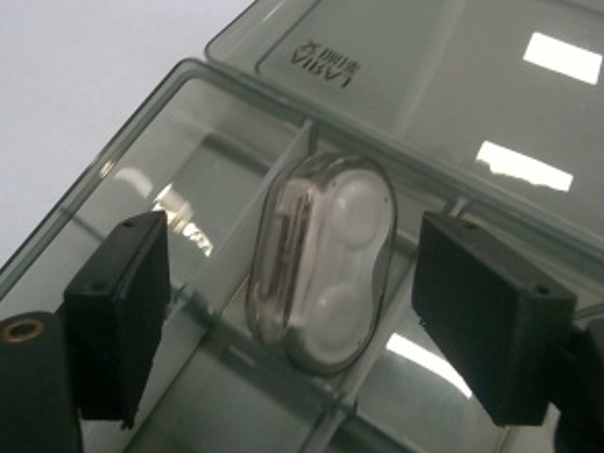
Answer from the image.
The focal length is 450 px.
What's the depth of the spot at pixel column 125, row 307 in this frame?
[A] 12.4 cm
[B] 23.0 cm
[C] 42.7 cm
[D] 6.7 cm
[D] 6.7 cm
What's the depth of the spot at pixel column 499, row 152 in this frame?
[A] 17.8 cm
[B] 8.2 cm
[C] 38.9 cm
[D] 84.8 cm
[A] 17.8 cm
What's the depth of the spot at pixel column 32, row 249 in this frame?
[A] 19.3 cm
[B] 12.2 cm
[B] 12.2 cm
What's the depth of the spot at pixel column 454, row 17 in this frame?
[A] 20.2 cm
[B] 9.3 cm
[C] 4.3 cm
[A] 20.2 cm
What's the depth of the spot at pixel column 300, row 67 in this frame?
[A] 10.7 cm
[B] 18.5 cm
[B] 18.5 cm
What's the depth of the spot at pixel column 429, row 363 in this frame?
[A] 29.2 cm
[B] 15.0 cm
[B] 15.0 cm
